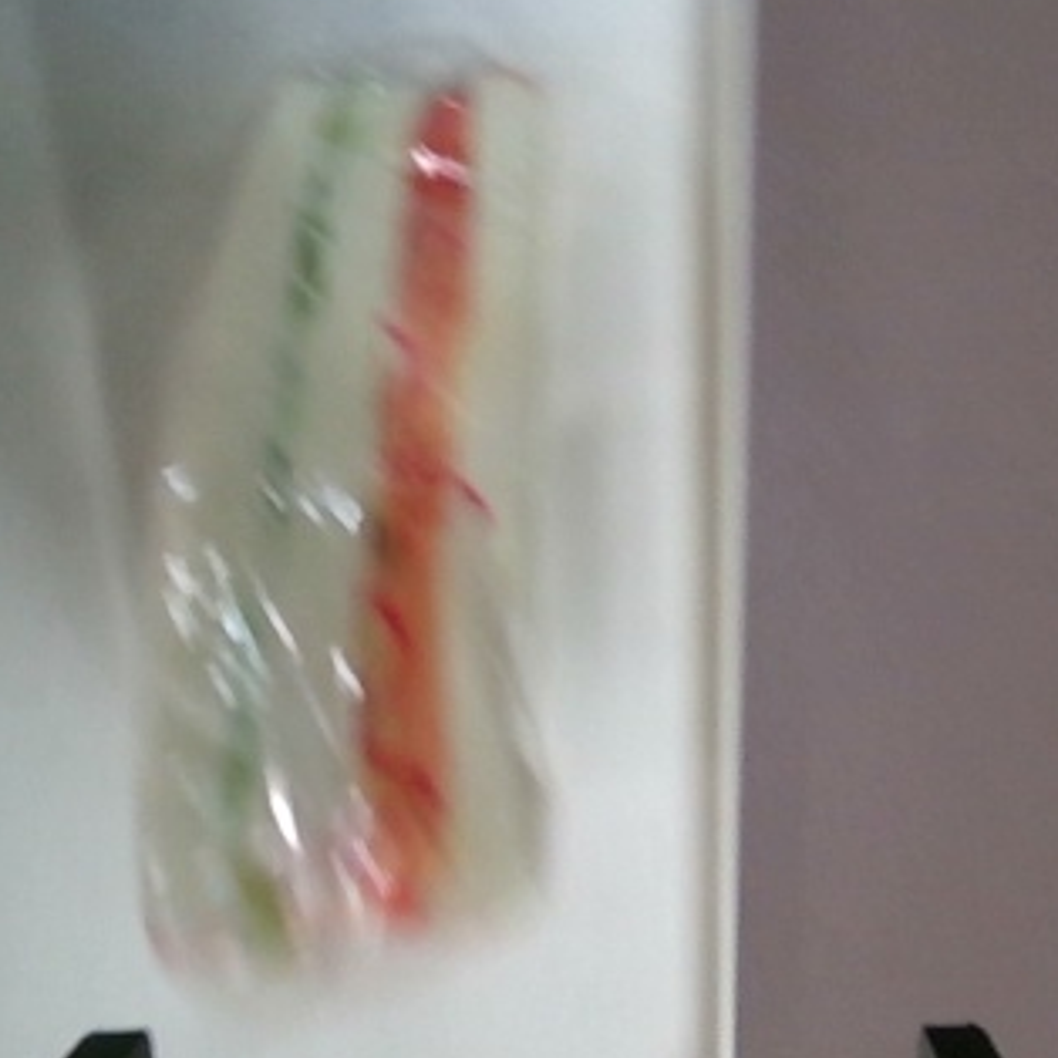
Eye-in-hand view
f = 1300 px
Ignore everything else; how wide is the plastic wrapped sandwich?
Around 53 millimeters across.
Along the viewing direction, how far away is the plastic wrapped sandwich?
Maybe 176 millimeters.
